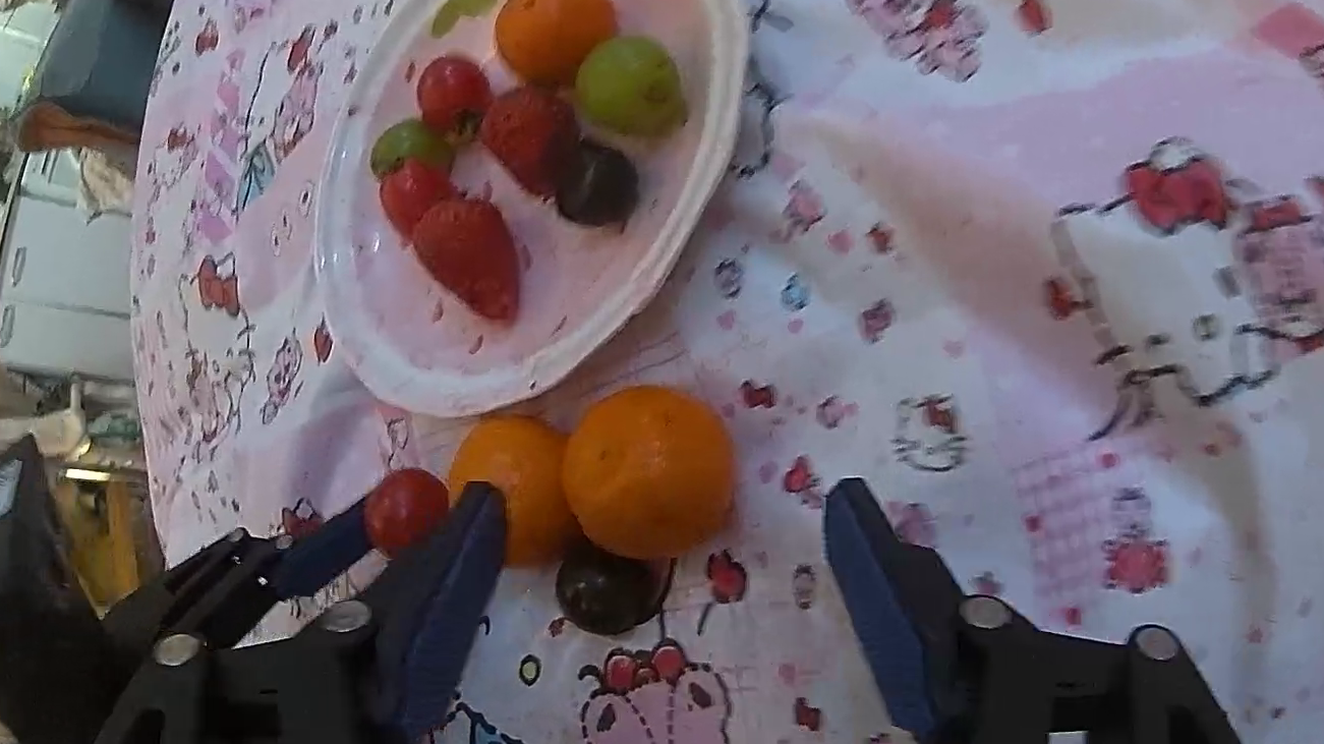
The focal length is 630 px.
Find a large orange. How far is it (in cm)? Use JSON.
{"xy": [648, 474], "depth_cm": 13.7}
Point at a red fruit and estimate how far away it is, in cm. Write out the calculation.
Position in the image: (462, 240)
Edges: (450, 290), (504, 222)
Size in pixels = √((504 - 450)² + (290 - 222)²) = 87 px
Physical size ≈ 2.8 cm
Distance from the camera = focal length × physical size / size in pixels = 630 × 2.8 / 87 = 20.3 cm
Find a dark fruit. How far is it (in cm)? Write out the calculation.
Position in the image: (597, 189)
Edges: (582, 224), (619, 150)
Size in pixels = √((619 - 582)² + (224 - 150)²) = 83 px
Physical size ≈ 2.4 cm
Distance from the camera = focal length × physical size / size in pixels = 630 × 2.4 / 83 = 18.2 cm
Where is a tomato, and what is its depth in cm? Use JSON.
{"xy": [405, 507], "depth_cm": 18.2}
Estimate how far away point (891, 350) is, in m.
0.14
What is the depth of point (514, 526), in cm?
15.4
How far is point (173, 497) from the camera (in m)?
0.31
